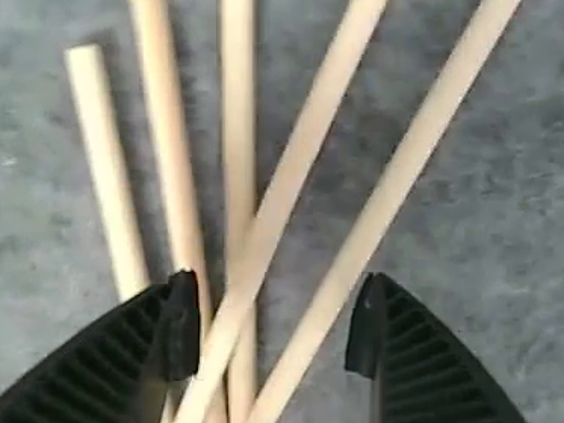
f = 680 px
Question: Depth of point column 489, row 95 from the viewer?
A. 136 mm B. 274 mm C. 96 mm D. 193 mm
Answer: A

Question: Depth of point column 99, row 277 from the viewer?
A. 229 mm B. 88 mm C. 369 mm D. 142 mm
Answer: D

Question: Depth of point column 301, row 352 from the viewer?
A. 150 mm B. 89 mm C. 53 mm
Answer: A

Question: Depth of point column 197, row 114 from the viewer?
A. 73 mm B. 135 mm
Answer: B

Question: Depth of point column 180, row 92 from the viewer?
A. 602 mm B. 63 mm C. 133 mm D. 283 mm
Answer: C

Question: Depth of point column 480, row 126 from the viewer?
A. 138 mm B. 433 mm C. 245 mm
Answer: A

